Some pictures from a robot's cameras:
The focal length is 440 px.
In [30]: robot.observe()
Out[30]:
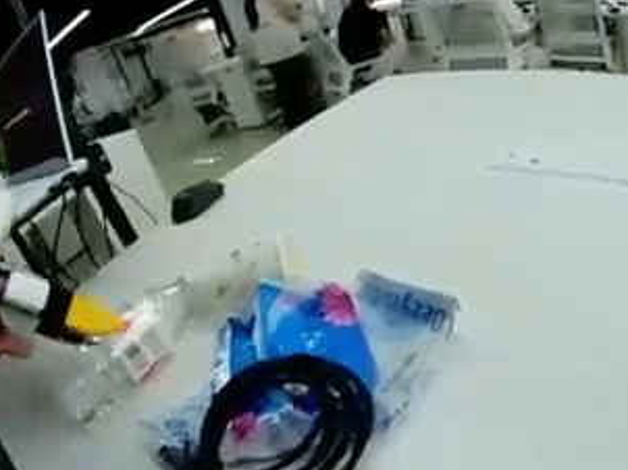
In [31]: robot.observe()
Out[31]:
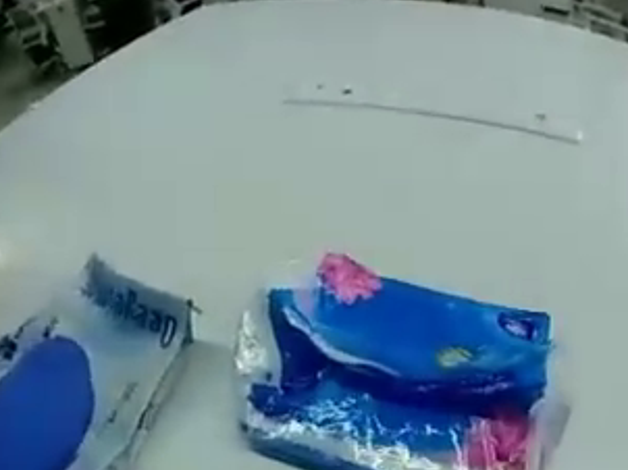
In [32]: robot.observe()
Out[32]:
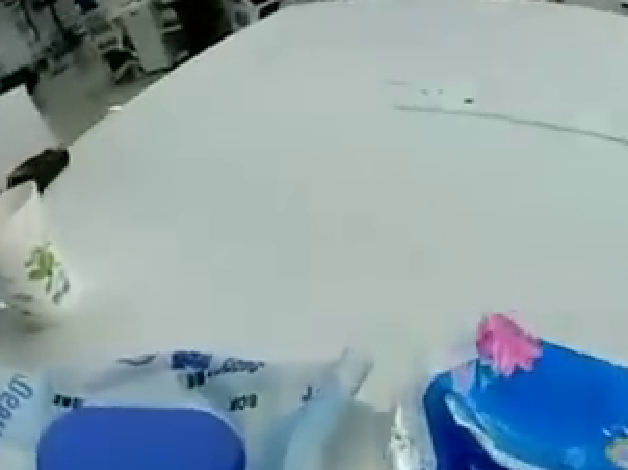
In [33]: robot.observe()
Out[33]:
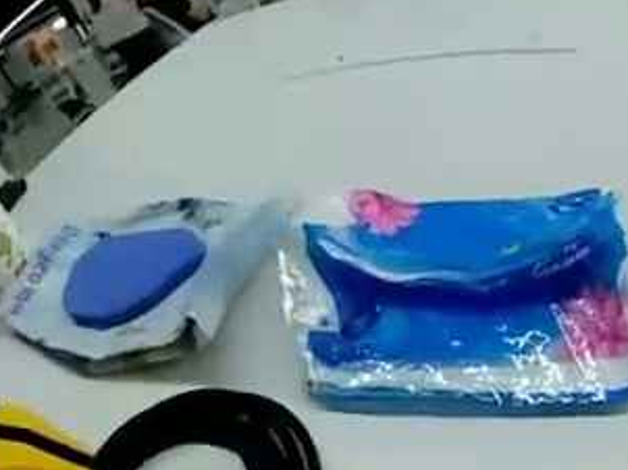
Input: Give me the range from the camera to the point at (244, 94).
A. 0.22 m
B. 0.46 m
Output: B
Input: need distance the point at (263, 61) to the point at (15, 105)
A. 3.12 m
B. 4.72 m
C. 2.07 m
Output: B
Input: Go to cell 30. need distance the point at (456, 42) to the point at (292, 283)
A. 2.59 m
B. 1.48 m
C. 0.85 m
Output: A
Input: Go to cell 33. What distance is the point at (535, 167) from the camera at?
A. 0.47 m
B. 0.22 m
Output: B
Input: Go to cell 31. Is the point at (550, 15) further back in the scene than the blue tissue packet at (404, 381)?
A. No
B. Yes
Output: B
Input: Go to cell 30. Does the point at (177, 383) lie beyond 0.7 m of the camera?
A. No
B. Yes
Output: A
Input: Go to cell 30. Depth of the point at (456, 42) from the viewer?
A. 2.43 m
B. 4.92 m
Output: A
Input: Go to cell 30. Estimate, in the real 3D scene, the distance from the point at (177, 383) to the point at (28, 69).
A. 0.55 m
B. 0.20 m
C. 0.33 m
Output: A
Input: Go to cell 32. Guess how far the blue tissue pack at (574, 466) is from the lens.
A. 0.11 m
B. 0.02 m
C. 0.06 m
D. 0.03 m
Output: A
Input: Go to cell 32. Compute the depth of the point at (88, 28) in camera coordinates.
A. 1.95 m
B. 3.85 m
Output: B
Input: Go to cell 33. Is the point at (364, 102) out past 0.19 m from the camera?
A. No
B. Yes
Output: B
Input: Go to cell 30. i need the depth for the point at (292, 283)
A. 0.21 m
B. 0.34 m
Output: B
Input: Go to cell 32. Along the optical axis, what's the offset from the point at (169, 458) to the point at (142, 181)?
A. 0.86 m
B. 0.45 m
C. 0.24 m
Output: C
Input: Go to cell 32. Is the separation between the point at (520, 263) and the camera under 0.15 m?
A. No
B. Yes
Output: A
